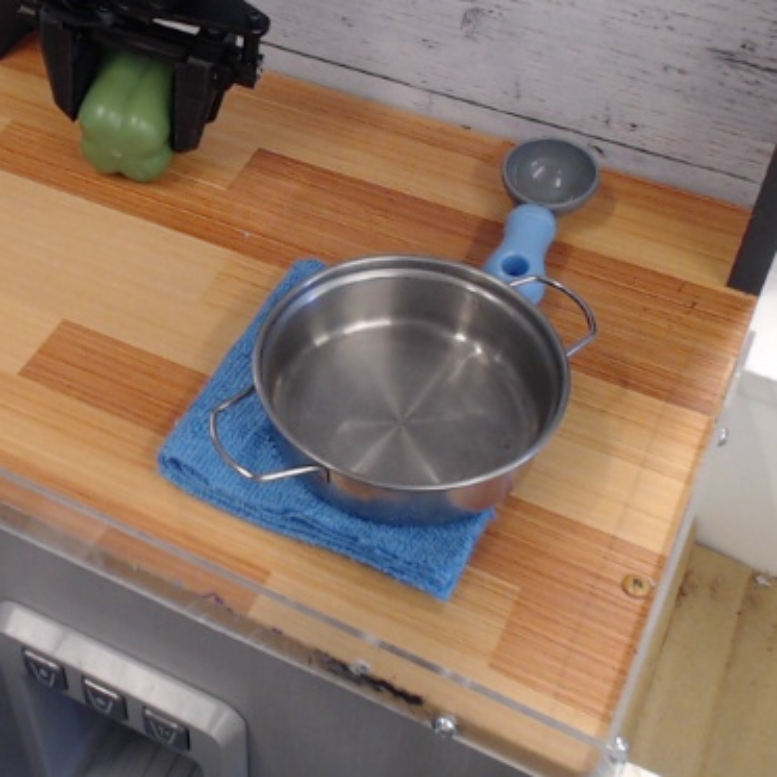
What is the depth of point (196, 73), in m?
0.482
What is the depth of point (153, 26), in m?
0.495
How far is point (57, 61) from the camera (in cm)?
50.4
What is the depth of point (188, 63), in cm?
48.0
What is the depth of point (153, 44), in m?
0.492
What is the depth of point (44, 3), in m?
0.493
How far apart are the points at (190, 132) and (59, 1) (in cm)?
7.2
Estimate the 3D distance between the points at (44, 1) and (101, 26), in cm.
2.5
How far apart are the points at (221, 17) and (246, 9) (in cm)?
1.1
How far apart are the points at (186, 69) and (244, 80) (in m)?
0.023
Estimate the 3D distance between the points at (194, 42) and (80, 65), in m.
0.053
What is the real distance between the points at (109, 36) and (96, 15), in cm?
0.9
